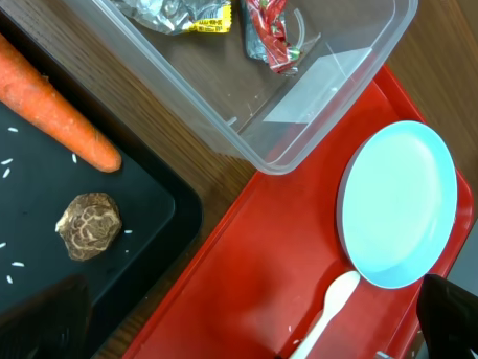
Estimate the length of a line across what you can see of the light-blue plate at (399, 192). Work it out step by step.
Actual size: about 18.7 cm
Opposite edges: (383, 287), (410, 121)
Size in pixels = sqrt((410 - 383)^2 + (287 - 121)^2) = 168 px
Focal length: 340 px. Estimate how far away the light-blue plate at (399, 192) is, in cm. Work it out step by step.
Distance = focal length * actual size / size in pixels = 340 * 18.7 / 168 = 37.8 cm
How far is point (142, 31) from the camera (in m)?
0.26
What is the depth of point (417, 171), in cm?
40.6
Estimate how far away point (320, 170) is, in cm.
34.0
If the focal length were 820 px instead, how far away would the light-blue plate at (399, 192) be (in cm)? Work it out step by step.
Distance = focal length * actual size / size in pixels = 820 * 18.7 / 168 = 91.3 cm
